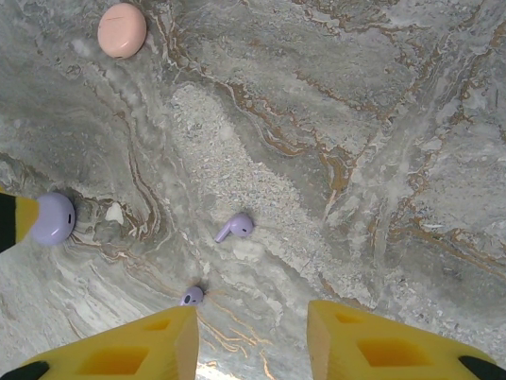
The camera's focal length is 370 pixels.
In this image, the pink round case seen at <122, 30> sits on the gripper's left.
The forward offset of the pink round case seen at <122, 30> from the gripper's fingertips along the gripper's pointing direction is 28.2 centimeters.
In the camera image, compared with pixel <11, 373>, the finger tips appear higher.
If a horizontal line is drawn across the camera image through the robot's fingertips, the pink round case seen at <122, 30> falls above it.
